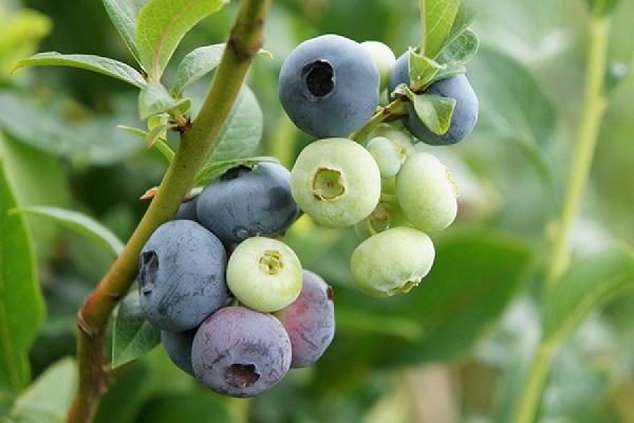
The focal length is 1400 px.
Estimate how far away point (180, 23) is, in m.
0.211
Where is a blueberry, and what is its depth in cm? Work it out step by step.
Location: (182, 276)
Edges: (173, 331), (189, 220)
Size in the image = √((189 − 173)² + (331 − 220)²) = 112 px
Actual size ≈ 1.6 cm
Distance = focal length × actual size ÷ size in the image = 1400 × 1.6 ÷ 112 = 20.0 cm
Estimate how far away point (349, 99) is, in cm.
20.0
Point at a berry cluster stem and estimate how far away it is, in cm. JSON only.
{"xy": [380, 118], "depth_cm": 20.8}
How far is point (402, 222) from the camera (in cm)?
21.1
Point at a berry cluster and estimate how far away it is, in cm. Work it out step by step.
Location: (380, 158)
Edges: (336, 35), (412, 287)
Size in the image = √((412 − 336)² + (287 − 35)²) = 263 px
Actual size ≈ 3.8 cm
Distance = focal length × actual size ÷ size in the image = 1400 × 3.8 ÷ 263 = 20.2 cm
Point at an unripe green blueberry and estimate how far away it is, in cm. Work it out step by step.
Location: (336, 182)
Edges: (300, 153), (371, 210)
Size in the image = √((371 − 300)² + (210 − 153)²) = 91 px
Actual size ≈ 1.3 cm
Distance = focal length × actual size ÷ size in the image = 1400 × 1.3 ÷ 91 = 20.0 cm
